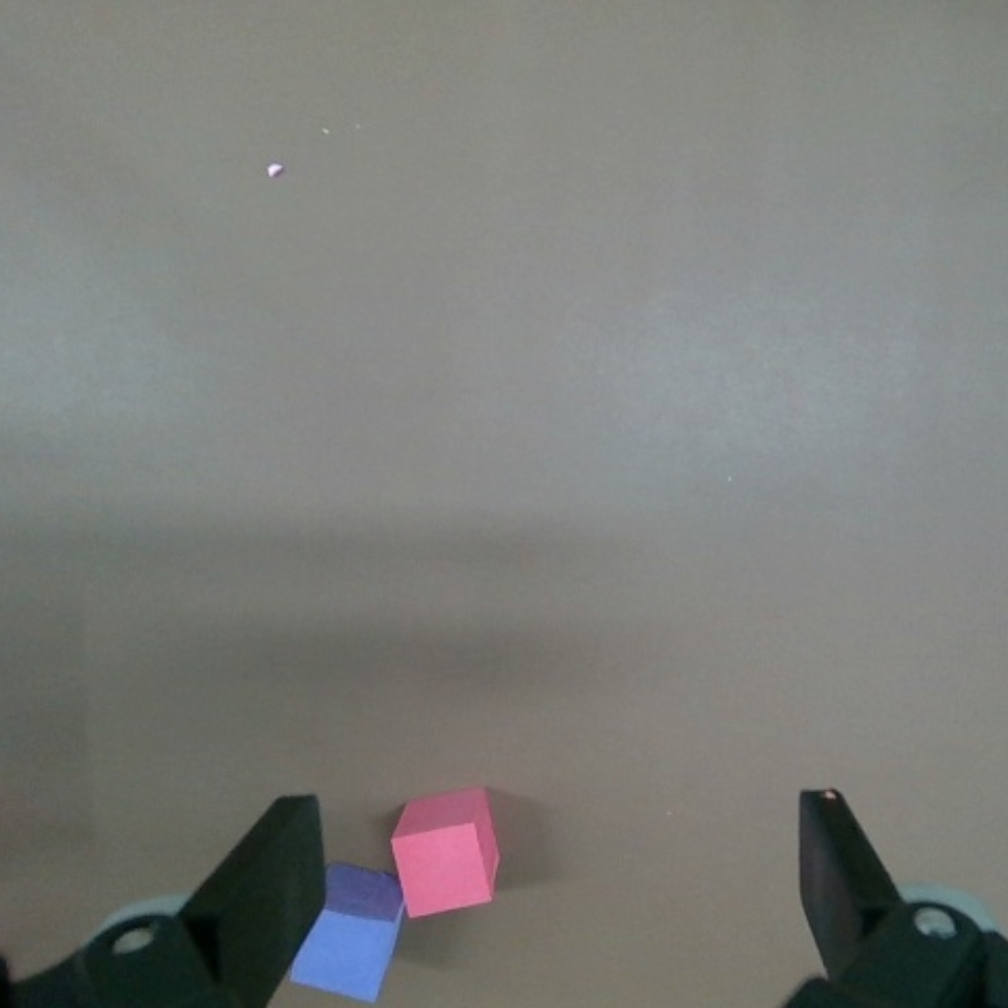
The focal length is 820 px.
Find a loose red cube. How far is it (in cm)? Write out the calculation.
Position in the image: (448, 853)
Edges: (435, 797), (457, 908)
Apparent size = √((457 − 435)² + (908 − 797)²) = 113 px
Physical size ≈ 7.9 cm
Distance = focal length × physical size ÷ apparent size = 820 × 7.9 ÷ 113 = 57.3 cm
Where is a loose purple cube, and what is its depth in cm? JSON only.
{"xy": [351, 929], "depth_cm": 56.1}
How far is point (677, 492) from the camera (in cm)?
59.6
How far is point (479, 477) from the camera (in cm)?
59.5
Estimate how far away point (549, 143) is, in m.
0.575
